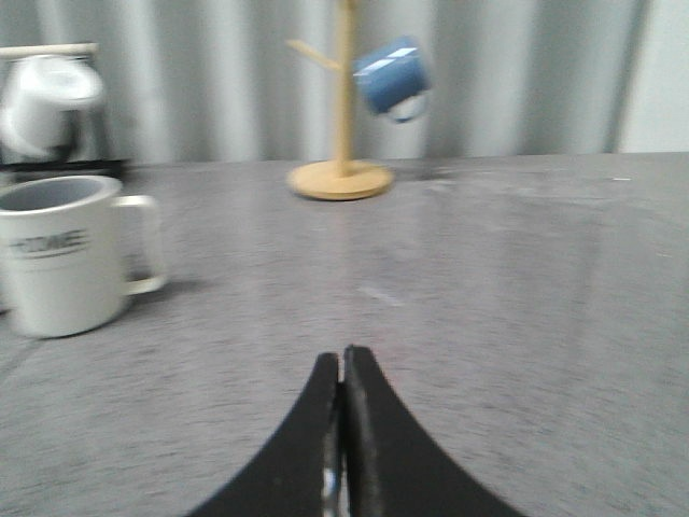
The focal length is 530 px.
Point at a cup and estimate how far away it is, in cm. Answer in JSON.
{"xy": [66, 282], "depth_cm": 36.3}
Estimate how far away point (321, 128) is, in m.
0.797
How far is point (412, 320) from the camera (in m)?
0.381
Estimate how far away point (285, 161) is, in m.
0.824
